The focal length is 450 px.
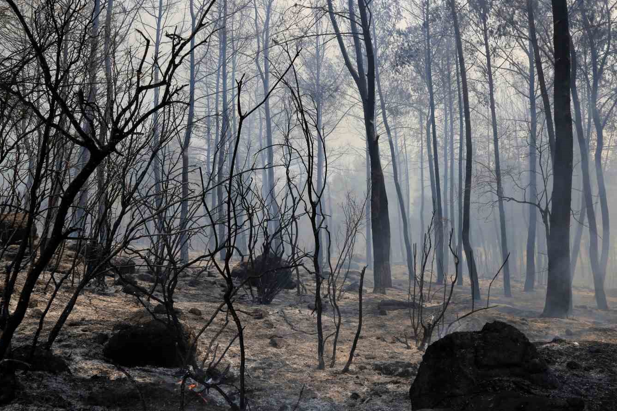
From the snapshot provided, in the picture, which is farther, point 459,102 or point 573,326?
point 459,102

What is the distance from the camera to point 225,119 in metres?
4.11

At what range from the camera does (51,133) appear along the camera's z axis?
12.2 feet

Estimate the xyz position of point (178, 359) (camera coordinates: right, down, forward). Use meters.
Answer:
(-0.87, 1.03, 3.02)

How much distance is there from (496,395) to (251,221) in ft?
5.18

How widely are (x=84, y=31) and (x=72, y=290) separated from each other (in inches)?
132

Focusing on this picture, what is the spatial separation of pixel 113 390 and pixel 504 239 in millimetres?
14449

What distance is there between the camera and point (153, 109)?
1.26 meters

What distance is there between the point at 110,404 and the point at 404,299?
829cm

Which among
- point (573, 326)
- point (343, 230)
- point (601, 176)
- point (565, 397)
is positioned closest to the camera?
point (565, 397)

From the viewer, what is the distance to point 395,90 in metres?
22.8

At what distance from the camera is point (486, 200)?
150 feet

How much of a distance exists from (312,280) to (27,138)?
8.45 m

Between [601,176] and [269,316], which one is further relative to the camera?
[601,176]

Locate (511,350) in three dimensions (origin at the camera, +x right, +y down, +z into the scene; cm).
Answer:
(116, 82, 255)

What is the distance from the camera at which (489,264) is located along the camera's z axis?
132 ft

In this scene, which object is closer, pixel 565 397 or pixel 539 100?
pixel 565 397

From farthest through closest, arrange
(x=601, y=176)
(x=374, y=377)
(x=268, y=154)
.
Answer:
1. (x=268, y=154)
2. (x=601, y=176)
3. (x=374, y=377)

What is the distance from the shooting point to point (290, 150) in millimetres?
2760

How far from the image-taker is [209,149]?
2840cm

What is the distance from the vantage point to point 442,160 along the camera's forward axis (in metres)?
30.2

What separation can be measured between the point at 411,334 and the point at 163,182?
13.8ft

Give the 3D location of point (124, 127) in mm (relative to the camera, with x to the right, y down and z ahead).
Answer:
(-554, -235, 1354)
